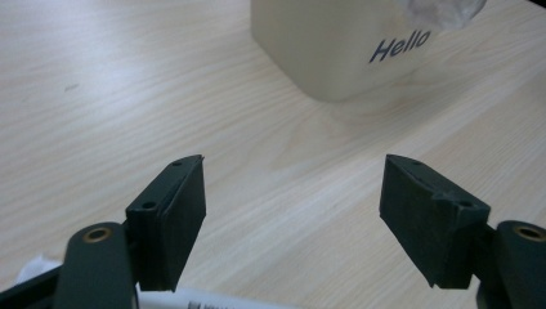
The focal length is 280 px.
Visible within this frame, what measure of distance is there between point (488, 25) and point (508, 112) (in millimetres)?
178

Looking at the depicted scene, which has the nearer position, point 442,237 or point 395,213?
point 442,237

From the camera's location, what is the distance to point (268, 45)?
27.0 centimetres

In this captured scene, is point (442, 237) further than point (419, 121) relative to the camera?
No

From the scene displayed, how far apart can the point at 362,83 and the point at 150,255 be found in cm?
22.3

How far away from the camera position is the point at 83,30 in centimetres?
27.1

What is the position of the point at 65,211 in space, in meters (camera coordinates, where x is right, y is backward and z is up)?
(-0.126, -0.167, -0.034)

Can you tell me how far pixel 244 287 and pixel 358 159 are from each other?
124 mm

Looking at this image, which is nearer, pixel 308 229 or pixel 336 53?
pixel 308 229

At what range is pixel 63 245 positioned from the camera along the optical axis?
0.513ft

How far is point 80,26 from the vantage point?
27.4cm

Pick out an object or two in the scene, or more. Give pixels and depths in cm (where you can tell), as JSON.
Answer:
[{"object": "stick", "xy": [213, 300]}, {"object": "cream tub", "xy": [329, 53], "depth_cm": 21.0}]

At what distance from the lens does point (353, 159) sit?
21.5 cm

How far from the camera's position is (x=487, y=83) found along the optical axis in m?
0.295

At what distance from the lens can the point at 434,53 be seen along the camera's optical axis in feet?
1.039

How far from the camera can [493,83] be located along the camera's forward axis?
0.296 m

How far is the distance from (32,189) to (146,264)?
0.515 ft

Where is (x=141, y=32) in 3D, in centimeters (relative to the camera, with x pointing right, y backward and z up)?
(-13.3, -27.9, 12.2)
